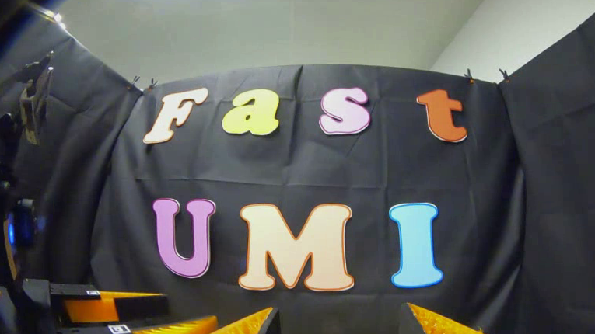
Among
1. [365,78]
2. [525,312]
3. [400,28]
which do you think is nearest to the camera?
[525,312]

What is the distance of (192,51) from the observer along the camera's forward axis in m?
2.511

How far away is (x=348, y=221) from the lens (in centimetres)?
77.0

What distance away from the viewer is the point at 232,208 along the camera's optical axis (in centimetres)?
82.3

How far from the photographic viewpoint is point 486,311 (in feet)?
1.779

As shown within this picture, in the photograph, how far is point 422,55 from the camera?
2180mm

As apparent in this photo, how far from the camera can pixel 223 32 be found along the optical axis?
7.342 feet

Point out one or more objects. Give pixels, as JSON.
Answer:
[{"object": "stand", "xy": [1, 225]}]

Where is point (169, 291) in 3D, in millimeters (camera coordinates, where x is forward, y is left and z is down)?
(716, 495, 480)

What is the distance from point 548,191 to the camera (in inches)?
20.82

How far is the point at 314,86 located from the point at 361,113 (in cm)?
26.3

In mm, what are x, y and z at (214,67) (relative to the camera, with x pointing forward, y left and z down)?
(2813, 1086, -1448)

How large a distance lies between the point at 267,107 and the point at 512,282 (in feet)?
4.122

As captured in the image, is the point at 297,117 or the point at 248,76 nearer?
the point at 297,117

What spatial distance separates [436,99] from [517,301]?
3.281 ft

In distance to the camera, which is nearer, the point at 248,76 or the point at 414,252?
the point at 414,252

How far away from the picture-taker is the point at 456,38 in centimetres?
166.3

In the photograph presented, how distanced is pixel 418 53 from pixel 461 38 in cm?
62.2
